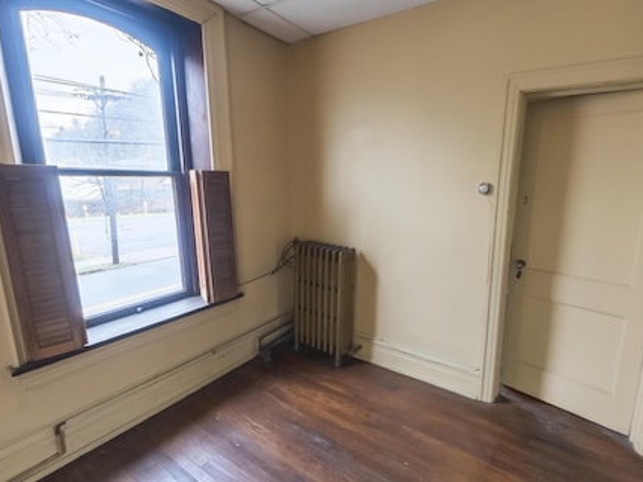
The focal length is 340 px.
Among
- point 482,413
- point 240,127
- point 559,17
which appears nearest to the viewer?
point 559,17

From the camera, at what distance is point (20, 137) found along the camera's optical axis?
177 cm

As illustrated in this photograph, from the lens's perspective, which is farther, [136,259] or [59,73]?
[136,259]

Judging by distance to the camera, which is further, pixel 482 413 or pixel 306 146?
pixel 306 146

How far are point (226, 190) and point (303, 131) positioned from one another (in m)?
0.83

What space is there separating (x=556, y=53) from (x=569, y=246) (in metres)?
1.07

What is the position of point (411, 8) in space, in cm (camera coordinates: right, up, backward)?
(58, 146, -210)

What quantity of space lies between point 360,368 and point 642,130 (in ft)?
7.70

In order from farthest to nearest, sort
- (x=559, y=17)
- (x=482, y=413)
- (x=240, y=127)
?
1. (x=240, y=127)
2. (x=482, y=413)
3. (x=559, y=17)

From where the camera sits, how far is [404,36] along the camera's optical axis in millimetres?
2178

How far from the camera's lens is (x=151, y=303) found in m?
2.36

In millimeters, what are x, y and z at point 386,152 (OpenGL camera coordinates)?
(474, 624, -2391)

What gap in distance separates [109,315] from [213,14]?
1.93m

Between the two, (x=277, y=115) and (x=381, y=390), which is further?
(x=277, y=115)

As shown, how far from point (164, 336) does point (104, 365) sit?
33cm

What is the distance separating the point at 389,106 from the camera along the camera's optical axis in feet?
7.61

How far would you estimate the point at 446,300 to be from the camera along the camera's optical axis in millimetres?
2271

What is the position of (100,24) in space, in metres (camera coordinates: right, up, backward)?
(-1.16, 1.16, -2.03)

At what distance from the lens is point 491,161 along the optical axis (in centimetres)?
194

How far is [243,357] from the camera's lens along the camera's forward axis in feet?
9.26

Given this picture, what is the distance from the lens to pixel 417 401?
224 centimetres

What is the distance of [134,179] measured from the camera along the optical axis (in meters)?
2.19

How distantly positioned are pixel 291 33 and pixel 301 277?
72.5 inches
